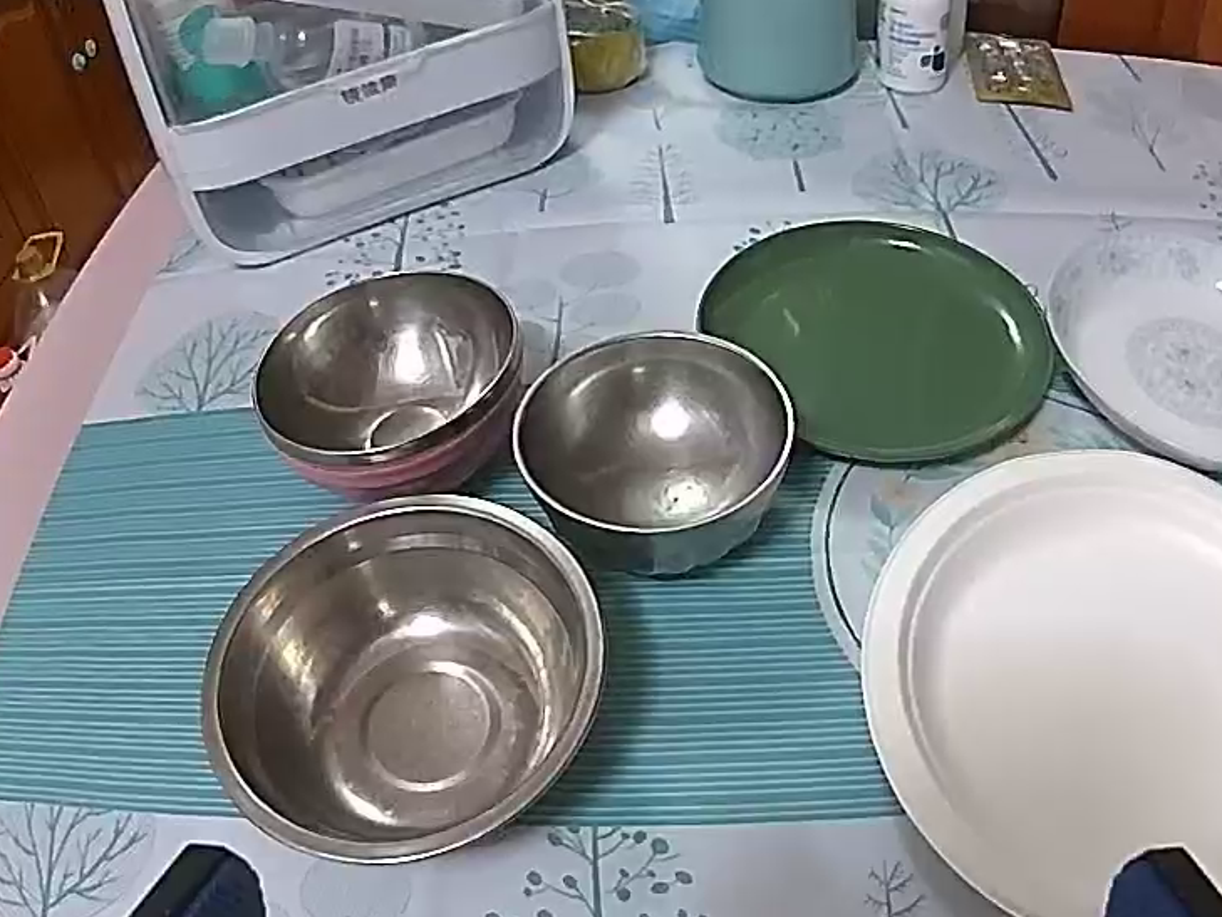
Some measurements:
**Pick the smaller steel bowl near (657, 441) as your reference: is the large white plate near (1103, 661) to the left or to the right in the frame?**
Right.

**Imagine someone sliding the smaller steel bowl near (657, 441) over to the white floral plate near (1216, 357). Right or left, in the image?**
Right.

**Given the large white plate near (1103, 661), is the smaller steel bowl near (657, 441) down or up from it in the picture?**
Up.

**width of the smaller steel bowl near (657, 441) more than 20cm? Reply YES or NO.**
NO.

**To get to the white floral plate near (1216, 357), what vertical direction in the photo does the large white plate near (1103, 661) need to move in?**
Up.

